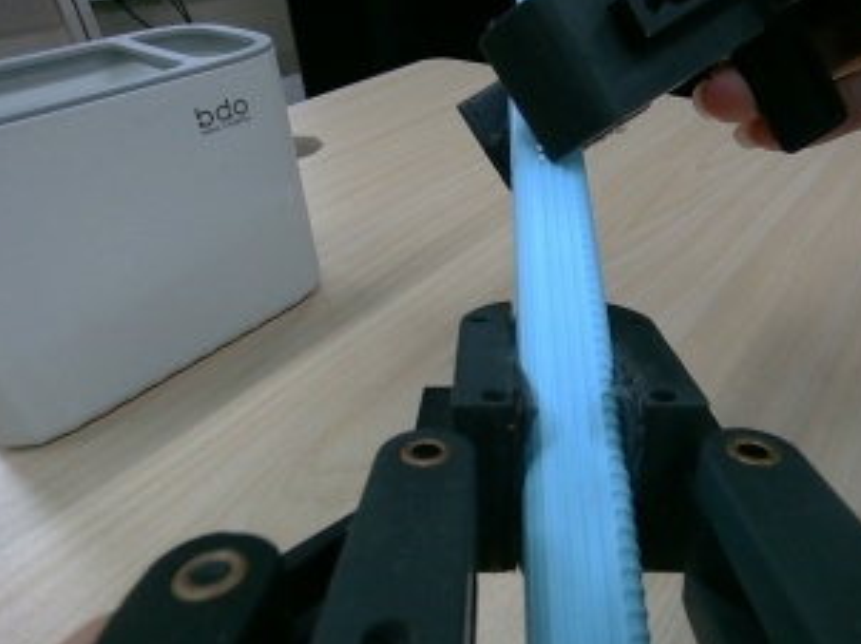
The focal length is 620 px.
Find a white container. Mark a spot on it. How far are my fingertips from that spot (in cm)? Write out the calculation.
Where the fingertips would meet: pixel (554, 351), depth ≈ 11.4 cm
White container: pixel (104, 235), depth ≈ 20.3 cm
Forward = object depth - fingertip depth = 20.3 - 11.4 = 8.9 cm
Right of the fingertips ≈ -14.1 cm
Down from the fingertips ≈ -3.2 cm
Straight-line distance = sqrt(forward^2 + right^2 + down^2) = sqrt(8.9^2 + (-14.1)^2 + (-3.2)^2) = 17.0 cm
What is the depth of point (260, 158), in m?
0.236
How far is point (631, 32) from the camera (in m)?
0.098
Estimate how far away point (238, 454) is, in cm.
21.3
